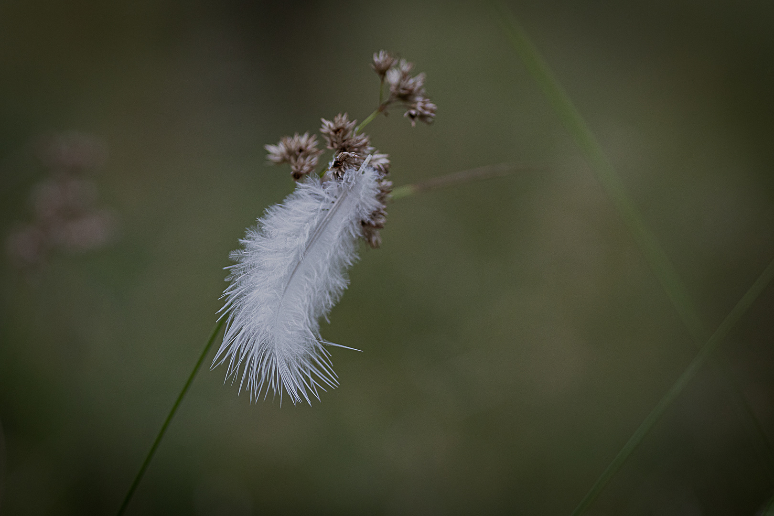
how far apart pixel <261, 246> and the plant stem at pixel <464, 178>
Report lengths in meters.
roughly 0.031 m
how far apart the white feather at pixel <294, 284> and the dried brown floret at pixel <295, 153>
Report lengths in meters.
roughly 0.017 m
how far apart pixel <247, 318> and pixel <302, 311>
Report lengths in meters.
roughly 0.008 m
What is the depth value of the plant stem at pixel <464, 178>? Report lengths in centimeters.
roughly 7.3 cm
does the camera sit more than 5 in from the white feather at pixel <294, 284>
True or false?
false
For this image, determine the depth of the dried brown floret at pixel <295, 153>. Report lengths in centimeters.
roughly 6.3 cm
